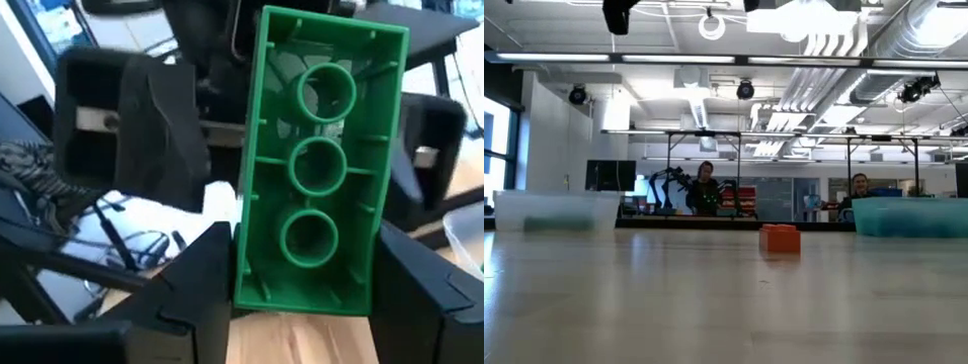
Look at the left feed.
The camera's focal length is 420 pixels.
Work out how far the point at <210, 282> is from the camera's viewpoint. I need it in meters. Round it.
Depth: 0.07 meters.
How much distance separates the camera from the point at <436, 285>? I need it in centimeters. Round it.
Roughly 7 centimeters.
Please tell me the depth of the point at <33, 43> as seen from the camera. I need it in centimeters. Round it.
Estimated at 307 centimeters.
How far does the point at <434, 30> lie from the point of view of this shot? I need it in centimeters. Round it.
89 centimeters, roughly.
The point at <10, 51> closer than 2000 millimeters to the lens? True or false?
false
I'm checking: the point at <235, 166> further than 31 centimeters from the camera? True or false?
false
